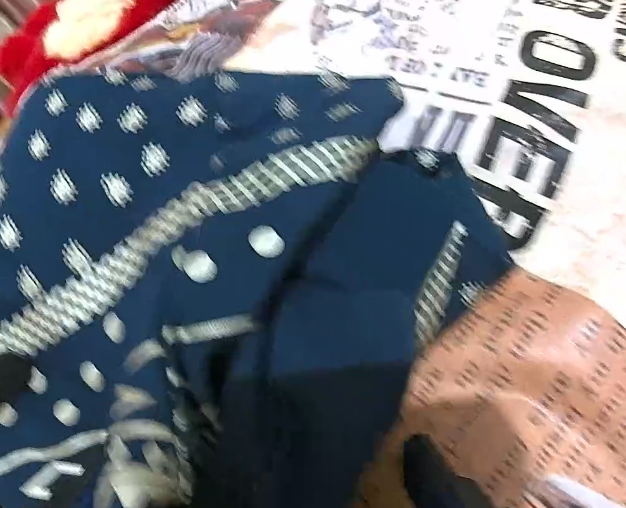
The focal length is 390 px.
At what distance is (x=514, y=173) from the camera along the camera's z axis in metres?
0.164

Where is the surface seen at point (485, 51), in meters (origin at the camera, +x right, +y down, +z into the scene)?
(0.097, -0.116, 0.181)

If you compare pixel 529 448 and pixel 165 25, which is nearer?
pixel 529 448

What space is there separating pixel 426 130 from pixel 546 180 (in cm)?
6.9

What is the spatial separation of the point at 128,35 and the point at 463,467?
47.3cm

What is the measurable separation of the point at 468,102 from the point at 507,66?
0.033 metres

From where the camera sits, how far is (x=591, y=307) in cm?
12.8

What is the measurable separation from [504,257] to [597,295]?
0.147 feet

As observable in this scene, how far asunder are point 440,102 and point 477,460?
17.4cm

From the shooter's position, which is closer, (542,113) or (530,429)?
(530,429)

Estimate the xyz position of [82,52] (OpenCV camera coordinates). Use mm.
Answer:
(-241, -243, 339)

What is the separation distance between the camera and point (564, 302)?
0.134 metres

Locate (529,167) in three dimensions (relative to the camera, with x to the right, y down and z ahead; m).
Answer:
(0.101, -0.044, 0.159)

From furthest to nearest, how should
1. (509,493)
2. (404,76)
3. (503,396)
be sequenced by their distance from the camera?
(404,76) → (503,396) → (509,493)

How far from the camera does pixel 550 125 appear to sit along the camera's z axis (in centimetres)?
15.5

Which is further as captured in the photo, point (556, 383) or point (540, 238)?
point (540, 238)

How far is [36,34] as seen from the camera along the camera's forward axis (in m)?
0.357

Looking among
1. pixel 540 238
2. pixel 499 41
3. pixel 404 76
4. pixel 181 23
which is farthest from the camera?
pixel 181 23

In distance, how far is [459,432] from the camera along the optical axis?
123mm

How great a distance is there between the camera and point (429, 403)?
131 mm

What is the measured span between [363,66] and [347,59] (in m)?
0.012

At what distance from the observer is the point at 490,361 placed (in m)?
0.133

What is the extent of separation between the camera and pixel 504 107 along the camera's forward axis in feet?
0.563
